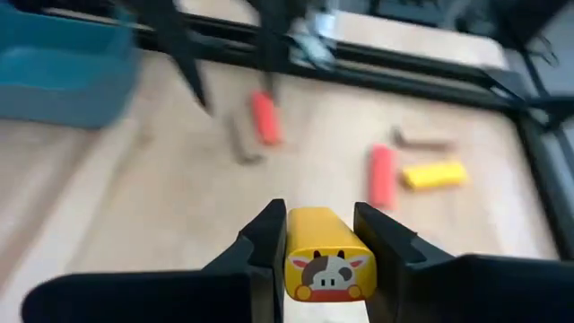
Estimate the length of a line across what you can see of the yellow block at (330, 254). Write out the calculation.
Actual size ≈ 2.2 cm
Opposite edges: (285, 254), (373, 254)
Size in pixels = 373 − 285 = 88 px
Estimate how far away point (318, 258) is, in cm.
7.2
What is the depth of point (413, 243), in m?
0.072
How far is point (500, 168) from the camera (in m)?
0.378
